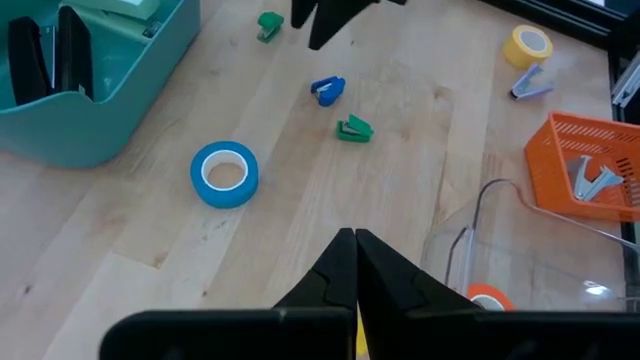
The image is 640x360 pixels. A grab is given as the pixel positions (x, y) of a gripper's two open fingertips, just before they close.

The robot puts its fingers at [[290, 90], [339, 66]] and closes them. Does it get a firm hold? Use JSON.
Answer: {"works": false, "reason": "misses"}

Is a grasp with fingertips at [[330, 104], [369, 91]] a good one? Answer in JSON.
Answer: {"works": false, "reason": "finger_hits_object"}

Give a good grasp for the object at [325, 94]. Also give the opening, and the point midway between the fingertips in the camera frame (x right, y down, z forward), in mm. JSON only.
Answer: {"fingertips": [[321, 78], [337, 111]], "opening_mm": 49, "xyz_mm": [8, -105, 382]}

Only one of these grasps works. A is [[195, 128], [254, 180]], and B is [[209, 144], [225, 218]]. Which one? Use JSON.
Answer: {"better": "B", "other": "finger_hits_object"}

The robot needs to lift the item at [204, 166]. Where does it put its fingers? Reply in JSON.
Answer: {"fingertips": [[182, 187], [267, 168]]}

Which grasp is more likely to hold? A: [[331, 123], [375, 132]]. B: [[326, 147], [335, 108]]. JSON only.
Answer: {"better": "A", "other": "slips"}

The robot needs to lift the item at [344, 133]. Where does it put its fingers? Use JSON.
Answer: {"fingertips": [[333, 111], [375, 154]]}

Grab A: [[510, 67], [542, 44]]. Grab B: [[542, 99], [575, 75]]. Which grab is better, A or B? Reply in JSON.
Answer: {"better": "A", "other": "slips"}

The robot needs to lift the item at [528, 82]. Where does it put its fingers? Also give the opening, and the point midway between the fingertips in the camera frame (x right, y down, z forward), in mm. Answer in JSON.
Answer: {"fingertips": [[497, 49], [546, 69]], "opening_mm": 77, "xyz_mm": [288, -178, 464]}

